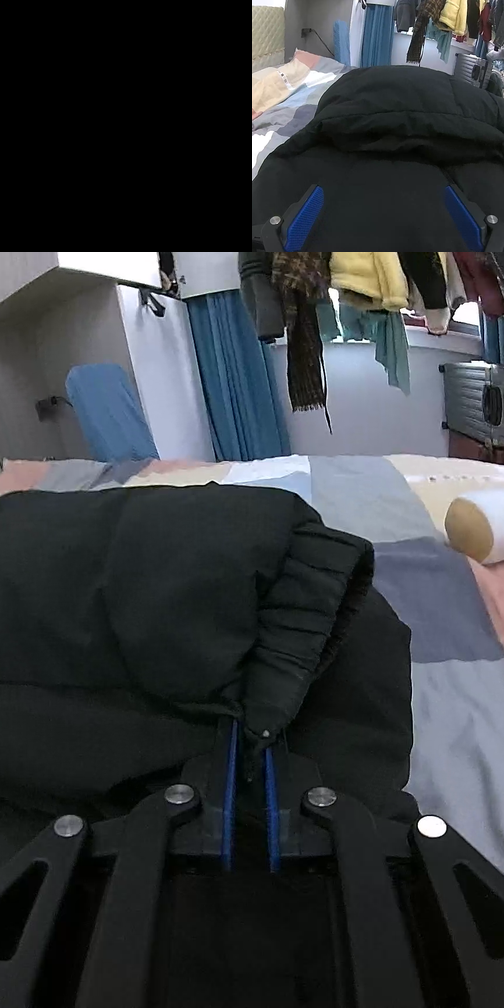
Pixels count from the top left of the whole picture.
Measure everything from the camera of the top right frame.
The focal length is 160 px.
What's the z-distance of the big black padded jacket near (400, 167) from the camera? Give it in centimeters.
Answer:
24.1
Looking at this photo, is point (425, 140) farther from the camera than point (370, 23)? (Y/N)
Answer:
N
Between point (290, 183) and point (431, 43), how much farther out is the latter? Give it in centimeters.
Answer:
181.4
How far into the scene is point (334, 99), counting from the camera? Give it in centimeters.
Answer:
28.0
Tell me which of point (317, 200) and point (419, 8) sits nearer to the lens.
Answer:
point (317, 200)
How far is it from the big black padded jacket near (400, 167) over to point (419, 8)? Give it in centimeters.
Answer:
151.4
